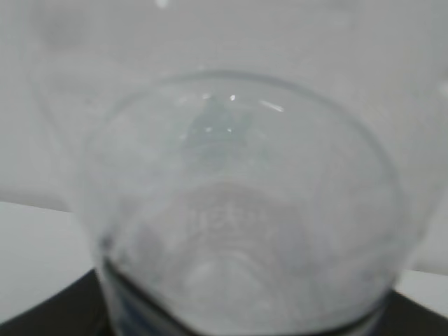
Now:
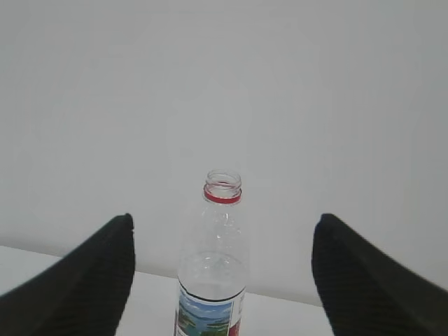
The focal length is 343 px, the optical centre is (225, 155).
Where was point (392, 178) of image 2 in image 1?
out of view
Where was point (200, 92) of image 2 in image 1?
out of view
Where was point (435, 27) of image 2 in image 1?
out of view
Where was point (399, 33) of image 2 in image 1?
out of view
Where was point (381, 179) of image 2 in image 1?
out of view
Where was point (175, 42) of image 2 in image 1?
out of view
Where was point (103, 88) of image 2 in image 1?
out of view
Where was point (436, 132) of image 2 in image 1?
out of view
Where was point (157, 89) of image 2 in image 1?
out of view
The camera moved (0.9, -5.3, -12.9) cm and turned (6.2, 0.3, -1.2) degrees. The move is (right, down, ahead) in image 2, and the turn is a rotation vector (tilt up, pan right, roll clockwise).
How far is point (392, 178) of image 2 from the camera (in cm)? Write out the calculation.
Match in image 1: out of view, so can't triangulate
Depth by eye: about 39.8 cm
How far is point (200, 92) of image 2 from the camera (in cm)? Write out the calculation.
Match in image 1: out of view, so can't triangulate
Depth by eye: about 39.5 cm
